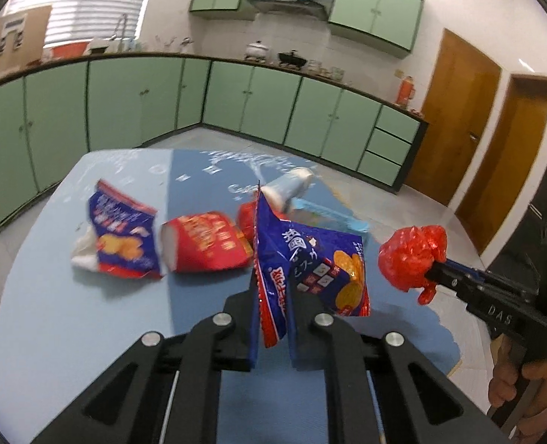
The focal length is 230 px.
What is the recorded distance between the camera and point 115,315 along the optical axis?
161mm

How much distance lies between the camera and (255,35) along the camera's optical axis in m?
1.991

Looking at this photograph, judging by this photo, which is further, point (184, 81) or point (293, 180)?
point (184, 81)

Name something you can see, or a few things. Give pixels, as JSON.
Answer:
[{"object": "blue table", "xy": [65, 305]}]

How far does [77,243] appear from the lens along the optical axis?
175mm

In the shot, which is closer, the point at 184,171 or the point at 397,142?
the point at 184,171

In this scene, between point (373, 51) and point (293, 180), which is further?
point (373, 51)

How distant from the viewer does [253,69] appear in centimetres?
178.0

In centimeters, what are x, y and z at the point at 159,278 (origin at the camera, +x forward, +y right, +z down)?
(20.9, -11.5, 5.7)

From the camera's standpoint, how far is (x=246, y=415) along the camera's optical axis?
12.7 cm

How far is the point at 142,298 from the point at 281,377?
0.474 feet

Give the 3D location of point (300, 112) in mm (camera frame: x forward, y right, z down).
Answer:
(1881, 240, -970)

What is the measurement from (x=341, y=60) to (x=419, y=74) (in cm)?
86.1

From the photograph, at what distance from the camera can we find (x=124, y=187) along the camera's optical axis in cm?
31.2

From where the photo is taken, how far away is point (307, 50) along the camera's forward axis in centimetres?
195.8

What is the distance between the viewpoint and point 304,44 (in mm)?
1925

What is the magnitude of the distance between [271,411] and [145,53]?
5.989 ft

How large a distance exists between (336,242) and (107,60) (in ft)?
5.168
